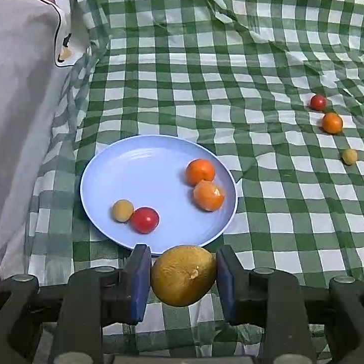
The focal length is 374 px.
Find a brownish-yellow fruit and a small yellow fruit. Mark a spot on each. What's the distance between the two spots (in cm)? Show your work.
Brownish-yellow fruit: pixel (183, 275), depth ≈ 12.6 cm
Small yellow fruit: pixel (122, 211), depth ≈ 43.6 cm
Offset in the image plane ≈ 7.6 cm
Depth offset = 43.6 - 12.6 = 31.0 cm
Distance = √(offset in the image plane² + depth offset²) = √(7.6² + 31.0²) = 31.9 cm
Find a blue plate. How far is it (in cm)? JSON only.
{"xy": [115, 174], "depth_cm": 49.0}
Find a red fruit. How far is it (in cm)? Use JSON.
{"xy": [145, 220], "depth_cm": 42.8}
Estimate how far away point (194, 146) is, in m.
0.53
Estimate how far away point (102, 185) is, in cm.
47.0
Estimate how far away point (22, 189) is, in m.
0.46
